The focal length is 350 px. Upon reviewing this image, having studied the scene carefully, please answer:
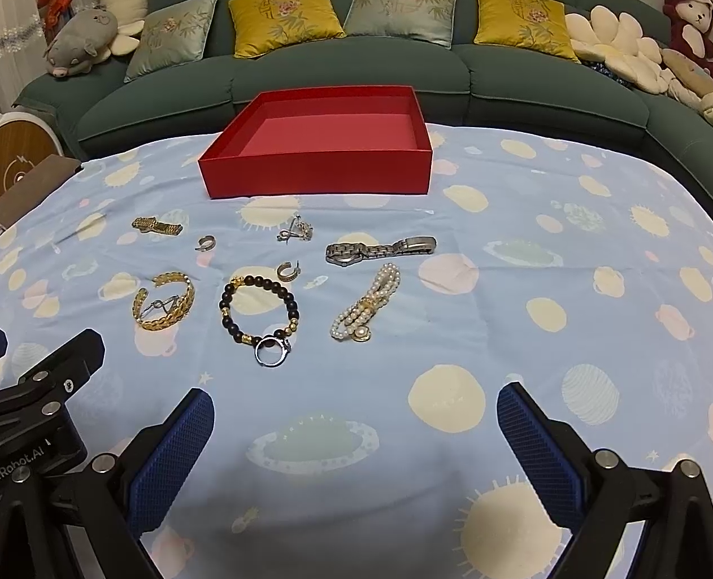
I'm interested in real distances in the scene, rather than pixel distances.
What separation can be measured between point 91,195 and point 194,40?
106.4 cm

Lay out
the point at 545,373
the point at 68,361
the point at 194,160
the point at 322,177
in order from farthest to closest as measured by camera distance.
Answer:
the point at 194,160
the point at 322,177
the point at 545,373
the point at 68,361

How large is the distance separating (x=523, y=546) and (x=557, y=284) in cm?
19.8

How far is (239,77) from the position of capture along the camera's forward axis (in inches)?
34.12

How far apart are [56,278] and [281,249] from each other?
0.272m

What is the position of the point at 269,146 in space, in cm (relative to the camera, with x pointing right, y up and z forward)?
(-11.6, 19.1, 42.7)

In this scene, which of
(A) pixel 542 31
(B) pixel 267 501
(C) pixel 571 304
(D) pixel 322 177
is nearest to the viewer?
(B) pixel 267 501

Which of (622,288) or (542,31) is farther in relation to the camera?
(542,31)

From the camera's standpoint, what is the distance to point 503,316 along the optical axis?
0.233 m

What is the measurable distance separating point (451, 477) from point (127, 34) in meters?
1.887

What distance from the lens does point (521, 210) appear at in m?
0.315

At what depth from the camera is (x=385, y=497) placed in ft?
0.522

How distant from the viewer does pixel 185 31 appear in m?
0.979

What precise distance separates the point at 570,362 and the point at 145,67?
1639 millimetres

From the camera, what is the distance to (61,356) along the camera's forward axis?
9.7 centimetres

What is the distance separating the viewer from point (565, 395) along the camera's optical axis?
188mm

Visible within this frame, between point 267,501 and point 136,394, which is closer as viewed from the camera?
point 267,501

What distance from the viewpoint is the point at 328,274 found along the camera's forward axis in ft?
0.878

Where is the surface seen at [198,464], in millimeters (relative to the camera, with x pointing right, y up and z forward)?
(-93, -103, 170)

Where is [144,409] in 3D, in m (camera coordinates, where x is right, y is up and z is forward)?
(-0.143, -0.082, 0.193)

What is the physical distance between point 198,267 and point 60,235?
264 millimetres

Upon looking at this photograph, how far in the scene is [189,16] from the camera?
96.8 cm

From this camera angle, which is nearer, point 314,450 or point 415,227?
point 314,450
